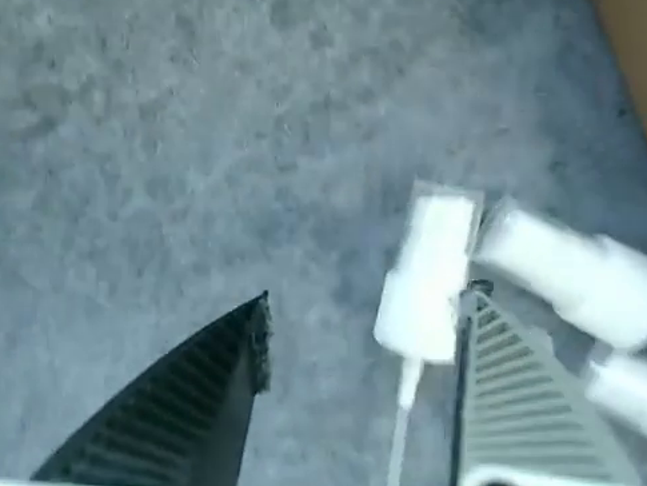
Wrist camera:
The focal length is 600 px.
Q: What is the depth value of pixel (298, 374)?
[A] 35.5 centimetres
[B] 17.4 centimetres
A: B
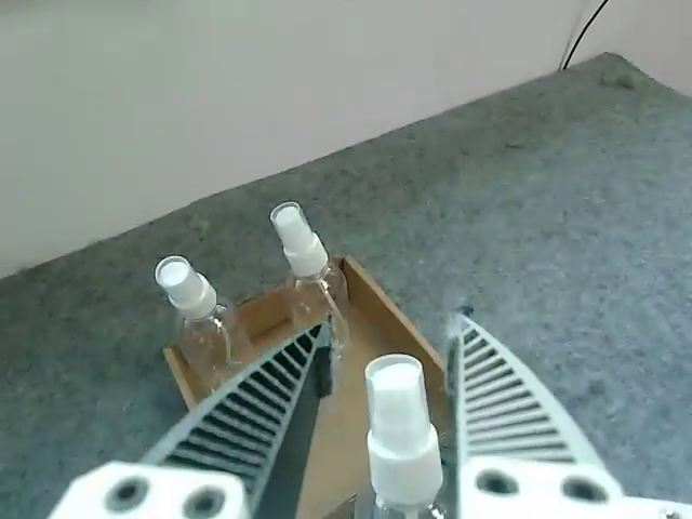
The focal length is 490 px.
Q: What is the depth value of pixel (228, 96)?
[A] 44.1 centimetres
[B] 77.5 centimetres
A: A
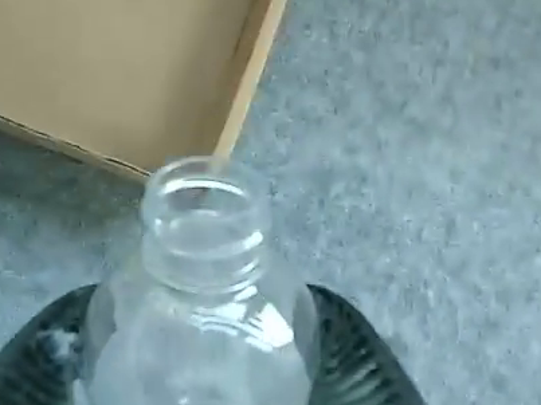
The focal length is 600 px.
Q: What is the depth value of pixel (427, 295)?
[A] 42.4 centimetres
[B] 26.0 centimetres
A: B
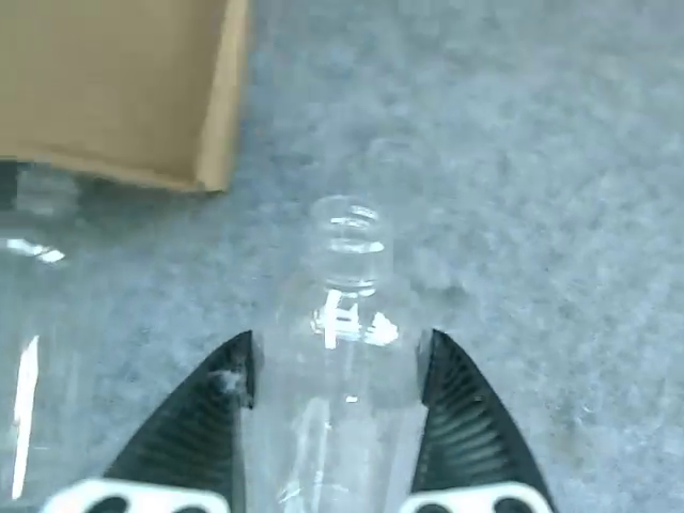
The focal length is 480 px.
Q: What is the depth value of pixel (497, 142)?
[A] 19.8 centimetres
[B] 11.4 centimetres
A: A
